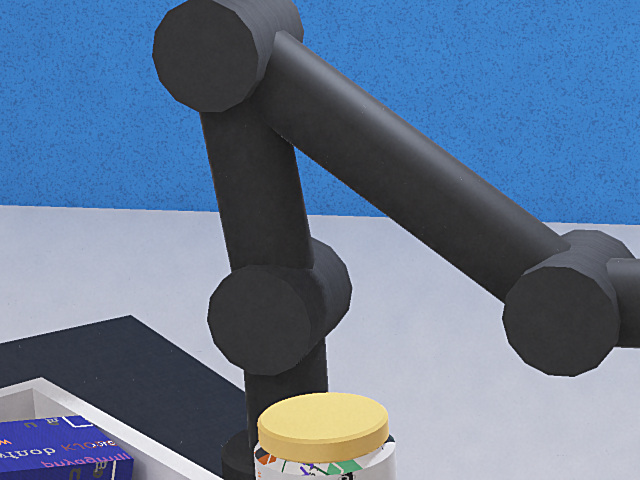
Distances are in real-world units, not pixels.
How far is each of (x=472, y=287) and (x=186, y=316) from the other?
57.3 cm

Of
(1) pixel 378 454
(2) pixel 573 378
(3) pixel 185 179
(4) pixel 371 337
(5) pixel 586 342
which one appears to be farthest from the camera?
(3) pixel 185 179

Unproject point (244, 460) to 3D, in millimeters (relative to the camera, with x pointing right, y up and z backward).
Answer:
(-52, -153, -1393)

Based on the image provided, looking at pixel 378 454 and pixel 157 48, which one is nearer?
pixel 378 454

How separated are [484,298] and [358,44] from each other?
2.516ft

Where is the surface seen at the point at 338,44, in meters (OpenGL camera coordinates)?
(0.041, 0.432, -4.433)

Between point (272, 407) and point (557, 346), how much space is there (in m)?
0.212

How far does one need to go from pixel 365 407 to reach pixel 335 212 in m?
3.382

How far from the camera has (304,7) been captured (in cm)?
443.2

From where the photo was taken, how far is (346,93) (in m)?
1.316

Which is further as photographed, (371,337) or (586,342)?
(371,337)

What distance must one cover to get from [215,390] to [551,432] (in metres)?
1.718

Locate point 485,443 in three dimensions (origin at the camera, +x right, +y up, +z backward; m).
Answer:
(0.267, -0.329, -3.240)

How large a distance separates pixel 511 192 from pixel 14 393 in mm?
3174

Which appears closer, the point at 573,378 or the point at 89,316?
the point at 573,378

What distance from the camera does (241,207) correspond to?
1.344 metres

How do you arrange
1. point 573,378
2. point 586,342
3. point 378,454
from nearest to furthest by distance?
point 378,454, point 586,342, point 573,378

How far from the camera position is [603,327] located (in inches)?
50.27

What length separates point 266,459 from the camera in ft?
3.792

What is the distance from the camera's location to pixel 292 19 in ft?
4.436

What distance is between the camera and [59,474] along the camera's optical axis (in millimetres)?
1166

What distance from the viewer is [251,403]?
139.2cm

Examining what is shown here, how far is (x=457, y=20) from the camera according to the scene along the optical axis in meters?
4.334
